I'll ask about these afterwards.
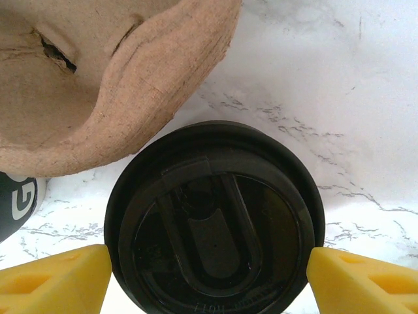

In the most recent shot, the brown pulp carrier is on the left.
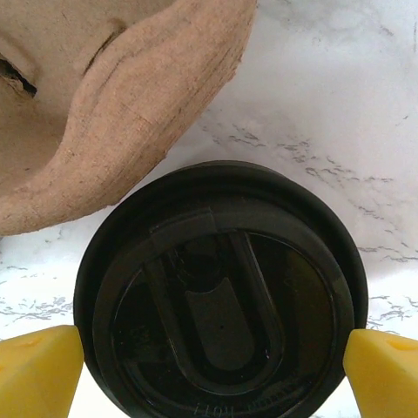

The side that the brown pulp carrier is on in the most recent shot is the left.
